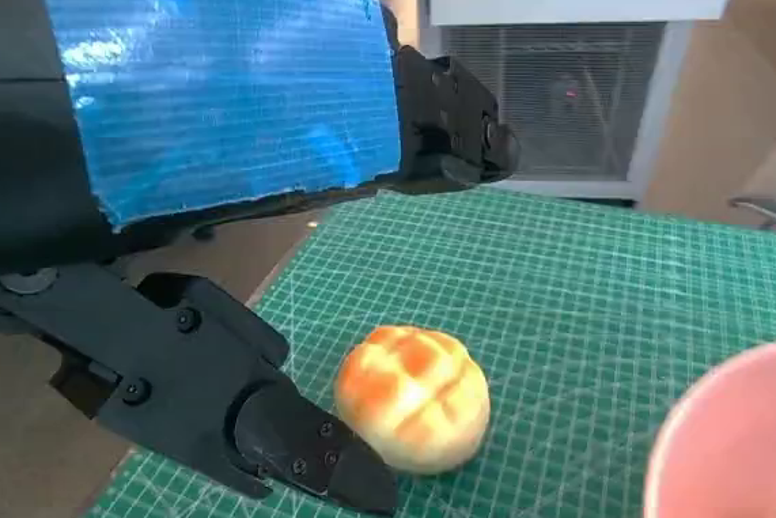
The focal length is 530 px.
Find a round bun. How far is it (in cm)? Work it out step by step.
Position in the image: (412, 397)
Edge pixels: (360, 342), (476, 452)
Apparent size = sqrt((476 - 360)^2 + (452 - 342)^2) = 160 px
Actual size: about 7.7 cm
Depth = focal length * actual size / apparent size = 530 * 7.7 / 160 = 25.5 cm
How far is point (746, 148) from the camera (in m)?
1.821
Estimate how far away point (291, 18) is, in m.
0.070
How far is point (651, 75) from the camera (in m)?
1.354
